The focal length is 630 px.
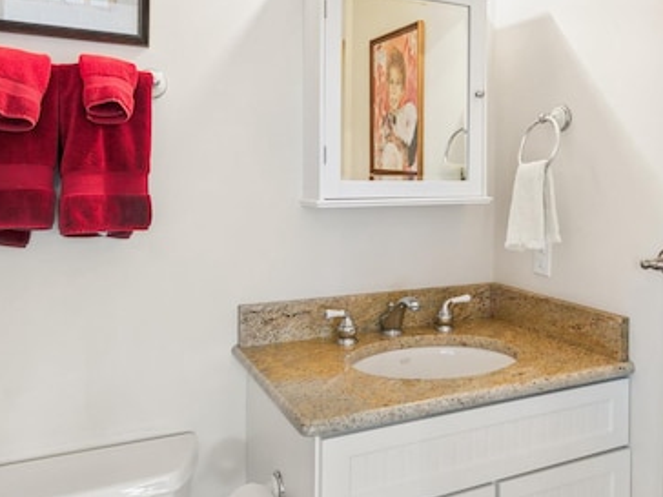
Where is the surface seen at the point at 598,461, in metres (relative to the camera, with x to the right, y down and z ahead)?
(0.62, 0.49, 1.42)

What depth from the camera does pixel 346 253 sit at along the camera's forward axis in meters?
1.77

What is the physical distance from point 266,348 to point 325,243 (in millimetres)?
312

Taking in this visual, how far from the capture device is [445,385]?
132cm

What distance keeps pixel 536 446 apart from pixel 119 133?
1.12 metres

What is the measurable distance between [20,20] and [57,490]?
0.97m

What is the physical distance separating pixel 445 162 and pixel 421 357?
532 millimetres

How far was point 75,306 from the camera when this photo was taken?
153cm

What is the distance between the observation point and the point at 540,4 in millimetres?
1662

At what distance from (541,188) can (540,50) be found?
0.44 metres

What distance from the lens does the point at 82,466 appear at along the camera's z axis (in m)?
1.47

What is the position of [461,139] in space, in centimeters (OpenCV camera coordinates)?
(36, -30, 168)

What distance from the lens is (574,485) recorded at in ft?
4.58

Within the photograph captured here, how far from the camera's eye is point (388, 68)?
161 cm

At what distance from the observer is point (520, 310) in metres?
1.80

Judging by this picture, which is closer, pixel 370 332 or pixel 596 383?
pixel 596 383

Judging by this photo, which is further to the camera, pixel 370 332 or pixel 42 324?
pixel 370 332

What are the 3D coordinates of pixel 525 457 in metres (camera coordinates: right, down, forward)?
(0.42, 0.45, 1.34)

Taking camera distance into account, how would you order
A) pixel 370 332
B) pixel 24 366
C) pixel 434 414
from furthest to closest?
pixel 370 332
pixel 24 366
pixel 434 414

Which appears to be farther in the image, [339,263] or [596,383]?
[339,263]

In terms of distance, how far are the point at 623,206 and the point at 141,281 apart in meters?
1.16

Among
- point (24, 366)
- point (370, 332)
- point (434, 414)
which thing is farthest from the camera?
point (370, 332)

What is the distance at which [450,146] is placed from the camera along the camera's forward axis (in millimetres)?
1680
